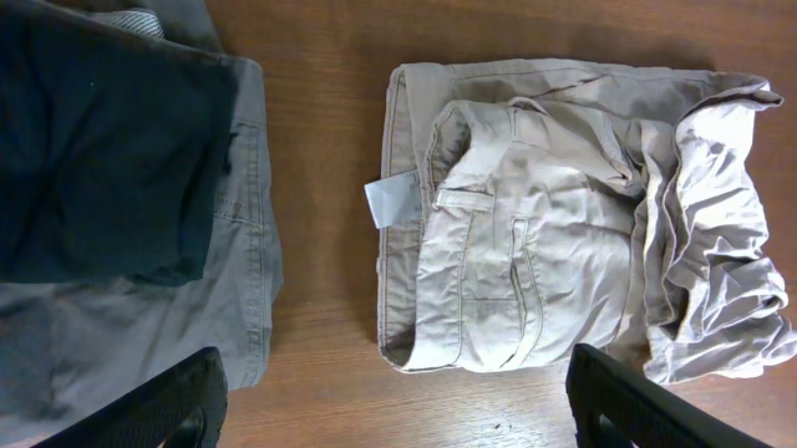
[request] which one's farther from the fingertips, the shorts at (562, 224) or the grey garment at (125, 336)?
[reply] The shorts
[request] From the camera's view, does the dark garment at (101, 148) sit to the right or to the left of the shorts at (562, 224)?
[reply] Left
[request] Which way, closer to the camera or farther from it, must the dark garment at (101, 148) be carried to arrive at the shorts at (562, 224)?
[reply] Farther
[request] As seen in the frame, should the dark garment at (101, 148) be carried up or down to reach the grey garment at (125, 336)?
[reply] Down
